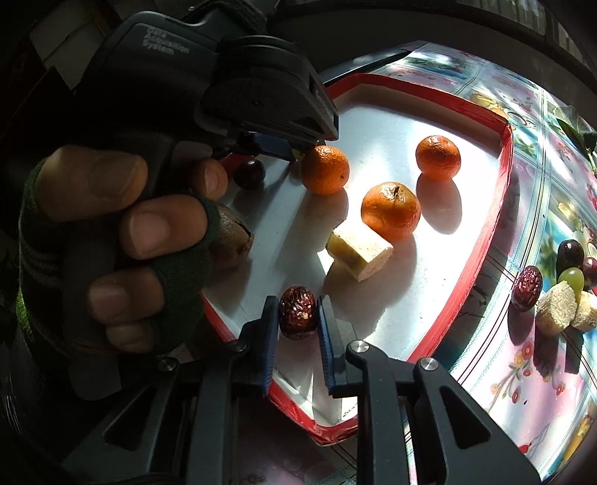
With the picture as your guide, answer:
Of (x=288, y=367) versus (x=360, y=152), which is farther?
(x=360, y=152)

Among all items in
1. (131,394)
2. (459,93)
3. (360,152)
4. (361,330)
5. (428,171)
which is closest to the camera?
(131,394)

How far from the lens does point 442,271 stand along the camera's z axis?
115 mm

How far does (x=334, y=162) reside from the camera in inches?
5.54

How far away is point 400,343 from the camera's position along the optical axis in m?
0.104

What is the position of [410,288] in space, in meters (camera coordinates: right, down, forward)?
(0.064, 0.024, 0.117)

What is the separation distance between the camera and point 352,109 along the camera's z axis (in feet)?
0.728

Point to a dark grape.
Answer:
[250, 174]

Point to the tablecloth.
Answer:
[522, 369]

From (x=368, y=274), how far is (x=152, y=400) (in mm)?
116

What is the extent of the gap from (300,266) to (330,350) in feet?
0.232

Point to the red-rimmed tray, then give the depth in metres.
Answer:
(471, 261), 0.095 metres

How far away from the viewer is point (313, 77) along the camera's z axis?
67 mm

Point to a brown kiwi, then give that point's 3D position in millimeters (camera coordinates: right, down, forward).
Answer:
(230,243), at (-40, -2, 136)

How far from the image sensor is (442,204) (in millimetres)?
135

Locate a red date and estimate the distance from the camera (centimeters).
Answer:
[297,312], 10.9 centimeters

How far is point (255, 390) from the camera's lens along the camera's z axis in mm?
63

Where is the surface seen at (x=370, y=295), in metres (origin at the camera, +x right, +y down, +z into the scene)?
(0.042, 0.028, 0.122)

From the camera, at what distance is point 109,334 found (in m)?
0.048

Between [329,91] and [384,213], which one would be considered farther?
[329,91]

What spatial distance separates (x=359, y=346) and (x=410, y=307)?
2.10 inches

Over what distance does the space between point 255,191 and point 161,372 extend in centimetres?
16.0
